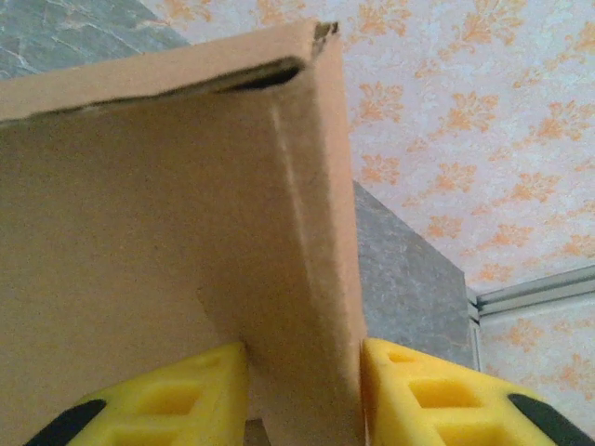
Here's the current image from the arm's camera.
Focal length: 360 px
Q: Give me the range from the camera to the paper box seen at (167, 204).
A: 7cm
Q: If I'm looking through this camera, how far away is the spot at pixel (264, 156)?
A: 6cm
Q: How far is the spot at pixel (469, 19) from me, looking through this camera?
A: 32cm
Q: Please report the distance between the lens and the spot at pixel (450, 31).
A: 33cm
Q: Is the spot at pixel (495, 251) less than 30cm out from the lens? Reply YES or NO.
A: NO
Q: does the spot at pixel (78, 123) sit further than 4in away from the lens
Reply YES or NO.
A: NO
